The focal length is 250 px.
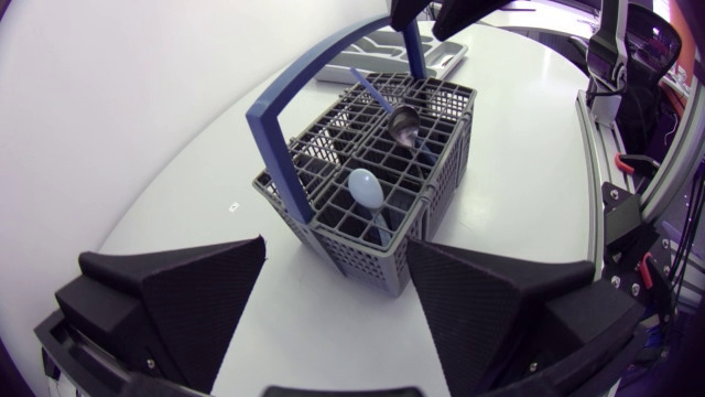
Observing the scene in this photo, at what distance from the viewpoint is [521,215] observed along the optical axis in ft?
0.81

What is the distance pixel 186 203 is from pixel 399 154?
0.43 metres

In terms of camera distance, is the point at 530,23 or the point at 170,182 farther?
the point at 530,23

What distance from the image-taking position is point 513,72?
0.46 m

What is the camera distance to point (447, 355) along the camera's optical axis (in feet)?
0.20

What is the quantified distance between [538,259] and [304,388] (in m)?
0.29

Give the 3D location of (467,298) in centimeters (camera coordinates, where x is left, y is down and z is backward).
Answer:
(-3.3, 3.1, -5.5)

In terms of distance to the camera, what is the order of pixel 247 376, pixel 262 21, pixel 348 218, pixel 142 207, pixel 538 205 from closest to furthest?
pixel 348 218 → pixel 247 376 → pixel 538 205 → pixel 142 207 → pixel 262 21

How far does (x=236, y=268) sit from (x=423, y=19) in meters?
1.70

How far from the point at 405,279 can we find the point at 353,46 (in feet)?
2.07

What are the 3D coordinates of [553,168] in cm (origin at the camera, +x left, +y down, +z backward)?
(-31.4, -1.8, -27.3)

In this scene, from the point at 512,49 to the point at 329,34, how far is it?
2.383 feet

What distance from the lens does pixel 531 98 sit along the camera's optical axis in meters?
0.38

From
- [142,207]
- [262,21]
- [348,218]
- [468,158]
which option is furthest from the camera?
[262,21]

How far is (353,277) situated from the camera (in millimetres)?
251

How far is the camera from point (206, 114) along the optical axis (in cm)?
65.0

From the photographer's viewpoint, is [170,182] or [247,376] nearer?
[247,376]

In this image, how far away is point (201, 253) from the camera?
2.45 inches

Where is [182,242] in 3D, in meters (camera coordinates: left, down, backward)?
(0.281, 0.109, -0.365)

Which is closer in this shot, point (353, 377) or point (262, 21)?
point (353, 377)

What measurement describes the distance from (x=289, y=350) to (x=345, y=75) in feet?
1.75

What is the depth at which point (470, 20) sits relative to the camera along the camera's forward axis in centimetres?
11.3

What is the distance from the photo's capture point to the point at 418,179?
7.03 inches
